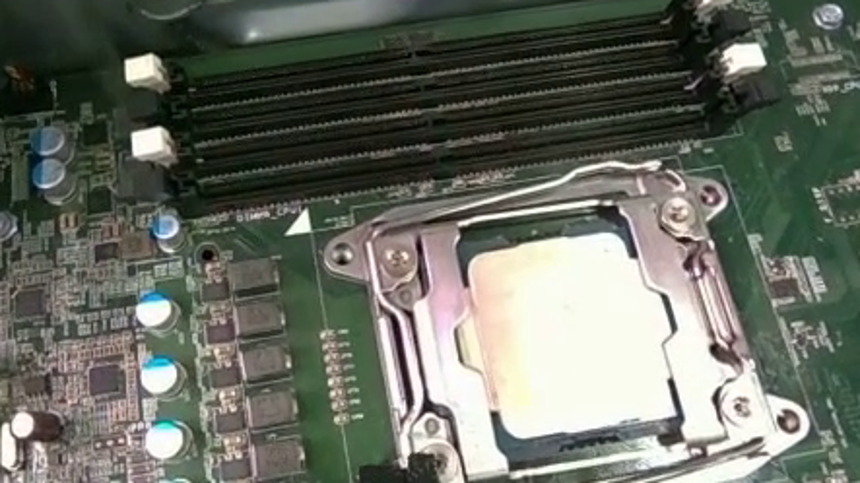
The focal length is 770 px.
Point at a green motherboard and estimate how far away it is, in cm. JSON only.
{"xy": [826, 160], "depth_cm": 19.9}
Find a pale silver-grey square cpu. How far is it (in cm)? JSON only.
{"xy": [567, 328], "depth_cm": 17.4}
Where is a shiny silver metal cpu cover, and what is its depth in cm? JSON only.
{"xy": [449, 336], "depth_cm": 17.5}
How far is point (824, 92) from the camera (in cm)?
20.7
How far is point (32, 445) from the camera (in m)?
0.170
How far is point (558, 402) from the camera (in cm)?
16.8
